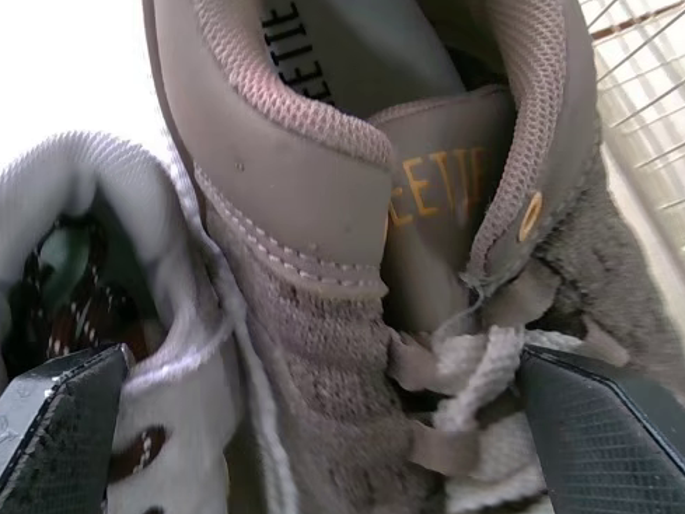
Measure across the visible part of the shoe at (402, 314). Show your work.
Actual size ≈ 7.4 cm
Edges: (257, 351), (640, 256)
Apparent size = √((640 − 257)² + (351 − 256)²) = 395 px
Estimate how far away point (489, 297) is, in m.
0.093
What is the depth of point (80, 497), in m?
0.079
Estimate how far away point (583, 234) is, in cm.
9.7
